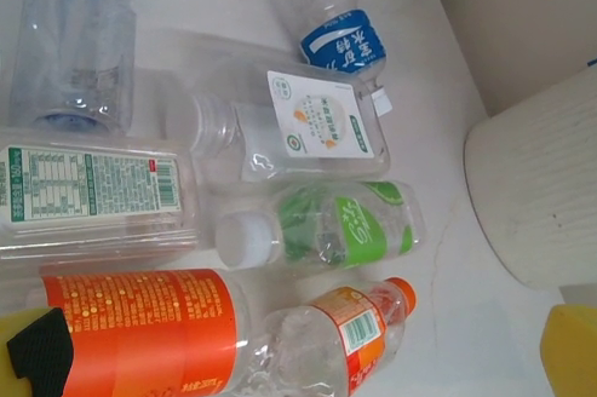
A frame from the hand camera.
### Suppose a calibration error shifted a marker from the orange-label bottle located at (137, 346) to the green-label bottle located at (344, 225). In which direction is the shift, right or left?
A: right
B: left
A

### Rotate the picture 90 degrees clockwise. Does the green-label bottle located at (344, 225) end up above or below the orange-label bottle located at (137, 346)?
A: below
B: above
A

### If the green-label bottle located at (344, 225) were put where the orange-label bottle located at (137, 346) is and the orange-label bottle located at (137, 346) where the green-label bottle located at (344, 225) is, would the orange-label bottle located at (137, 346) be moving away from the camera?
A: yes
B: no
A

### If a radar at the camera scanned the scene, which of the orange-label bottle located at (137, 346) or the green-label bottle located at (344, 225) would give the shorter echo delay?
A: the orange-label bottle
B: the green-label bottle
A

